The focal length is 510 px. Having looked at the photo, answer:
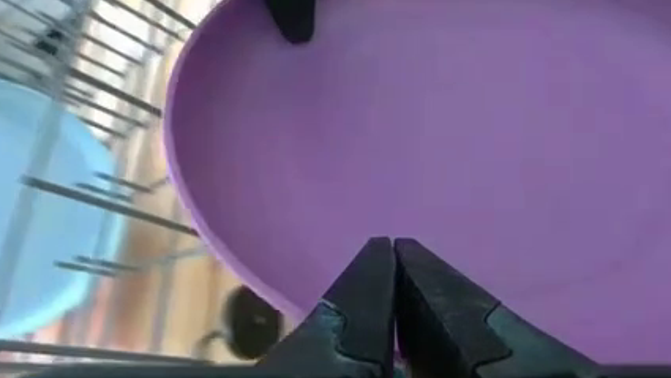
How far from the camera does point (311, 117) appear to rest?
0.618ft

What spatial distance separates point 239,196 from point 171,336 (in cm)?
26.4

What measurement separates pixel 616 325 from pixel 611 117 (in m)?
0.080

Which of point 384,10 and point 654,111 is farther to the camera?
point 384,10

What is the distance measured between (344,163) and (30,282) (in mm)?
291

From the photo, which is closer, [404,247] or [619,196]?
[404,247]

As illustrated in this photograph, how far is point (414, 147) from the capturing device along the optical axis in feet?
0.604

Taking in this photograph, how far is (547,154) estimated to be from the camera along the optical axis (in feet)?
0.584

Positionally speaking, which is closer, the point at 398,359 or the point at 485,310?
the point at 485,310

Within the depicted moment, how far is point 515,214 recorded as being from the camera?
16.7 centimetres

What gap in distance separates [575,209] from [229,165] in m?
0.113

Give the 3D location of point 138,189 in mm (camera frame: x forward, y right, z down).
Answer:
(462, -177, 0)

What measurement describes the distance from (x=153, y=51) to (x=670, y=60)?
482 mm

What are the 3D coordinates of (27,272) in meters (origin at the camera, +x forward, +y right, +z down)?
(0.361, -0.215, 0.058)

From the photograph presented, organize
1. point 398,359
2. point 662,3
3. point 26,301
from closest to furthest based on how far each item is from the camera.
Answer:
point 398,359 < point 662,3 < point 26,301

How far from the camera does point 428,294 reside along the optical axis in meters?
0.078

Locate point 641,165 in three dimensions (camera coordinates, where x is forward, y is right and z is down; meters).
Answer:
(0.169, 0.104, -0.008)

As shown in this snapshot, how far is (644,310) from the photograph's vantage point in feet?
0.452

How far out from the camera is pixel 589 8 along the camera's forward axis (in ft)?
0.649

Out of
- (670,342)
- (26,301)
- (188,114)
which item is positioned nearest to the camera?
(670,342)

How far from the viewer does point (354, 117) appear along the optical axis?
7.51 inches

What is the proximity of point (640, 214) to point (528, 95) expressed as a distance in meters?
0.058

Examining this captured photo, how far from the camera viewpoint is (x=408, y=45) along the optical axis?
0.206 metres
